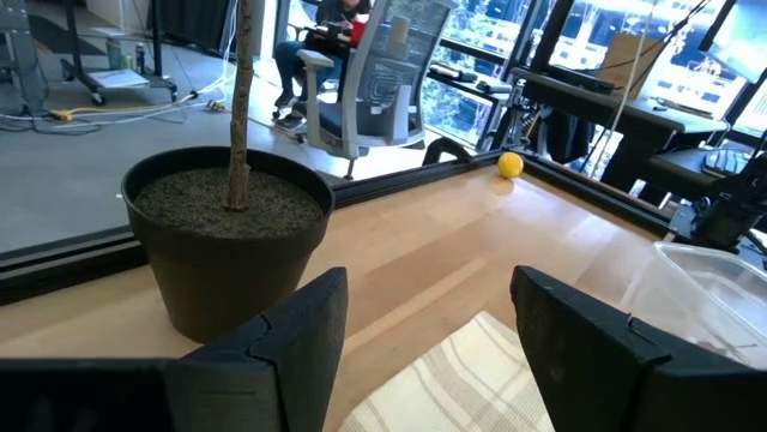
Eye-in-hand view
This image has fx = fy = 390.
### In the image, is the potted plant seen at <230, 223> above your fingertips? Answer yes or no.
Yes.

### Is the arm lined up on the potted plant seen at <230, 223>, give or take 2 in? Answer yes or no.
no

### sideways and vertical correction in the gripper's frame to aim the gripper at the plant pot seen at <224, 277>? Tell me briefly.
You'd move 3.8 in to the left and 1.7 in down.

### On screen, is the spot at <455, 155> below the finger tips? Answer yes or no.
No.

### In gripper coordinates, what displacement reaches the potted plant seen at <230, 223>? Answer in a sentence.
You'd move 3.8 in to the left, 0.8 in down and 4.1 in forward.

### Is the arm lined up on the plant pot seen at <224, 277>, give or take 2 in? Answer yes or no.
no

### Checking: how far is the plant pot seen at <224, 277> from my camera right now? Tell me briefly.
I'd estimate 8.0 in.

